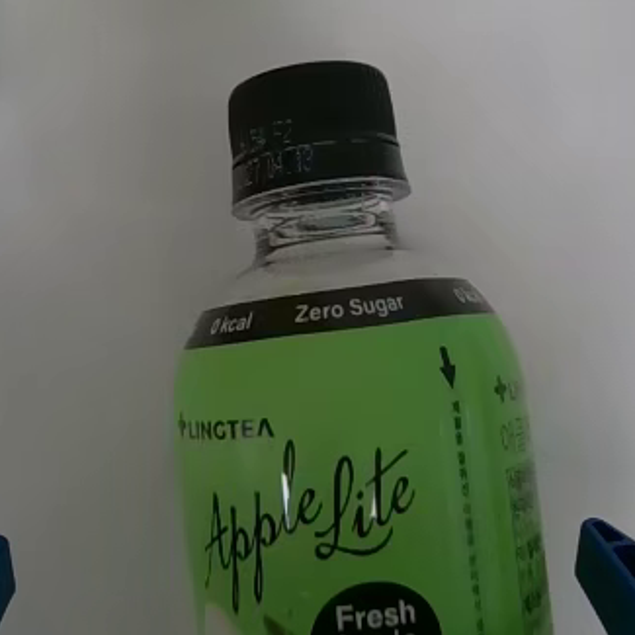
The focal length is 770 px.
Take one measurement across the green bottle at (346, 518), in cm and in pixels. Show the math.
Real size ≈ 5.8 cm
Edge pixels: (189, 537), (536, 496)
Size in the image = √((536 − 189)² + (537 − 496)²) = 349 px
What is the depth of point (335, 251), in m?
0.13
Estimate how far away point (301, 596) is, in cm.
11.2
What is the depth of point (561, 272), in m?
0.18
